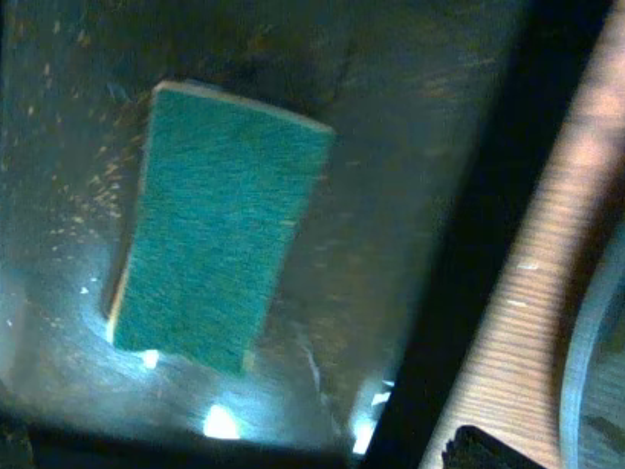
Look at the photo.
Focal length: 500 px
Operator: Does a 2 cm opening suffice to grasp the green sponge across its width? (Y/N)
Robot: N.
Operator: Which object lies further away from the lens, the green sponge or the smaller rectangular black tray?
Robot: The smaller rectangular black tray.
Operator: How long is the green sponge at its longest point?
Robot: 8.7 cm.
